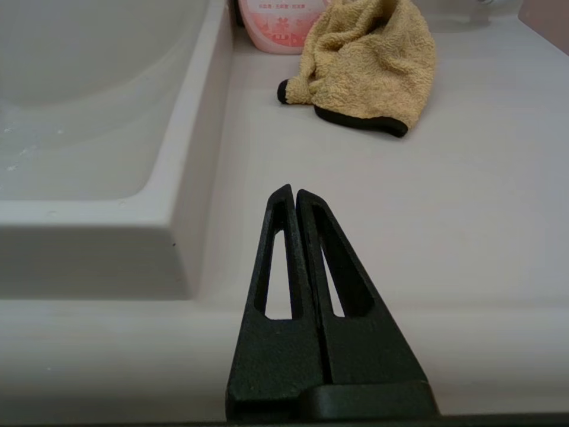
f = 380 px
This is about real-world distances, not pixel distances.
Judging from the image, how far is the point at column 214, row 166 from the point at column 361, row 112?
13.2 centimeters

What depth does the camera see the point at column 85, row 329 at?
18.0 centimeters

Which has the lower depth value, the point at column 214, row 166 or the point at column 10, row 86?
The point at column 214, row 166

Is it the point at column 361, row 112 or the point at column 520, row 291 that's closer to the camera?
The point at column 520, row 291

